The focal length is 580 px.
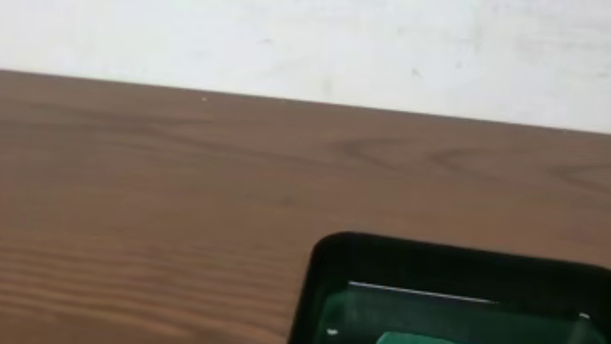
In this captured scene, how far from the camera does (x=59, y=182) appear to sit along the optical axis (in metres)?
0.461

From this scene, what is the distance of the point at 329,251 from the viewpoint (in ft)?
1.118

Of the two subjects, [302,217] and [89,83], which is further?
[89,83]

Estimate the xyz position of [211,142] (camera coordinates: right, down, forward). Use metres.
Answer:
(-0.085, -0.026, 0.535)

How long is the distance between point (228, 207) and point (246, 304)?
0.366ft

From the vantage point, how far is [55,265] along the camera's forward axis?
0.372 m

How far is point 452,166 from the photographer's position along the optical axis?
51.7cm

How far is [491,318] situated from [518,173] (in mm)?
210

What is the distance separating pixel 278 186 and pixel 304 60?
18.7 cm

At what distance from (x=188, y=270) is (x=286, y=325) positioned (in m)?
0.081

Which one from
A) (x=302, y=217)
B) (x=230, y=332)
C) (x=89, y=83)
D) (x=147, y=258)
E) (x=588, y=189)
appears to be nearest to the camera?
(x=230, y=332)

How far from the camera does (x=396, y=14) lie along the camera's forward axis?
57.2 centimetres

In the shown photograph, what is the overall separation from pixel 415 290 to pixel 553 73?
1.111 ft

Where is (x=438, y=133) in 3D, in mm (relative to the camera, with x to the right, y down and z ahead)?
(135, -39, 576)

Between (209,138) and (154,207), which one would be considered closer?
(154,207)

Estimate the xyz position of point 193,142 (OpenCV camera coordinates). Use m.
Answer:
(-0.101, -0.026, 0.533)

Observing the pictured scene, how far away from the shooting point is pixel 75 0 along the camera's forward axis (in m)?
0.612

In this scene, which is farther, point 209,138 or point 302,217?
point 209,138

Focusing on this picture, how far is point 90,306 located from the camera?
0.340 m

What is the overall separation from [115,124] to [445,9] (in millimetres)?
335

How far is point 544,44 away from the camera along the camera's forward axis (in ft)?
1.846

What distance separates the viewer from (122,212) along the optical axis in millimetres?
428

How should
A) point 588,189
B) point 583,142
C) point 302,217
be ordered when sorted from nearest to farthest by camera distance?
point 302,217
point 588,189
point 583,142
